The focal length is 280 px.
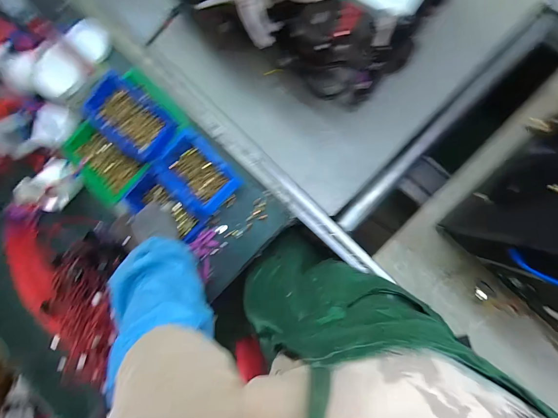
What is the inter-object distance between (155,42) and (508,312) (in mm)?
982

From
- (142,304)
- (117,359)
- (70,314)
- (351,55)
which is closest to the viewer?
(117,359)

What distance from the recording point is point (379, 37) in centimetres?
46.9

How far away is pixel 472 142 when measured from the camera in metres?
0.721

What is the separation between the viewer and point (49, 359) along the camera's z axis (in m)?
0.810

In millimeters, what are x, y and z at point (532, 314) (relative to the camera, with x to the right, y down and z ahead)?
(475, 198, 527)

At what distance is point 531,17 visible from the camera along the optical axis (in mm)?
556

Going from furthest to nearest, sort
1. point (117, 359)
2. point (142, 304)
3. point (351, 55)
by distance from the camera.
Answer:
1. point (351, 55)
2. point (142, 304)
3. point (117, 359)

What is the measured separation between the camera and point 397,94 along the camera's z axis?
0.579 meters

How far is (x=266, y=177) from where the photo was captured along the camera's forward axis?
64.3 centimetres

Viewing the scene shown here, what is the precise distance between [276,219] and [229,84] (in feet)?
1.091

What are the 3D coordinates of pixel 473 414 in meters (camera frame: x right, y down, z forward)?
(0.127, 0.135, 0.184)

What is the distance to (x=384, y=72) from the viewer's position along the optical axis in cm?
57.2

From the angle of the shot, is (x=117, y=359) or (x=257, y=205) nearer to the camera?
(x=117, y=359)

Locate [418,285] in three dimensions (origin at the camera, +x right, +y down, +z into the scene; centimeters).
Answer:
(28.8, 15.8, 58.1)

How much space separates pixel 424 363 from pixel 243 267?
1.531ft

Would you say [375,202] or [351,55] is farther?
[375,202]

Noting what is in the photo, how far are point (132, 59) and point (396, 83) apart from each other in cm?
62.0

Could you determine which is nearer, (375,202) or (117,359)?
(117,359)

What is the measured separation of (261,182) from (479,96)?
1.615 feet

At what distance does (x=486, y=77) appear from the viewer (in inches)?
22.46

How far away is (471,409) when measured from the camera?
186 millimetres

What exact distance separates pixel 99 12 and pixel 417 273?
965 millimetres
